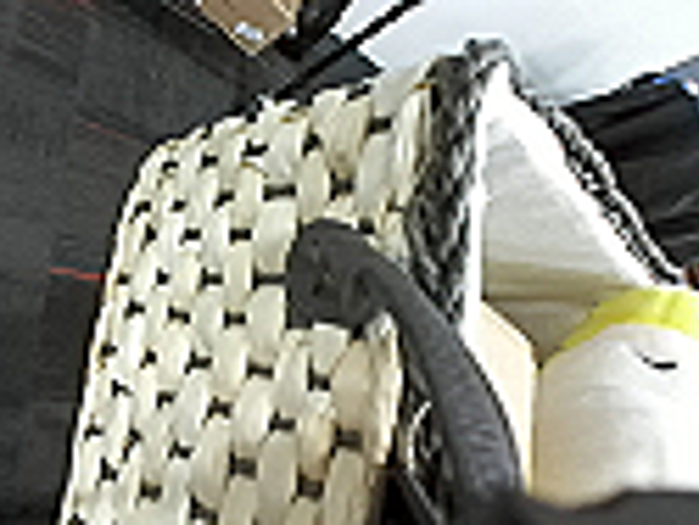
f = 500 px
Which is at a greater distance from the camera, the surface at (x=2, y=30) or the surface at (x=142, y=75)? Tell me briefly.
The surface at (x=142, y=75) is deeper.
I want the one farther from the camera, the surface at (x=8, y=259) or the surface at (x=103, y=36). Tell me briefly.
The surface at (x=103, y=36).
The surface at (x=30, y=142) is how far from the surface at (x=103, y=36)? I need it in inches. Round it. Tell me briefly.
About 13 inches.
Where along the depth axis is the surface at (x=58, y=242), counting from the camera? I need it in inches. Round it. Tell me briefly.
Somewhere near 35 inches.
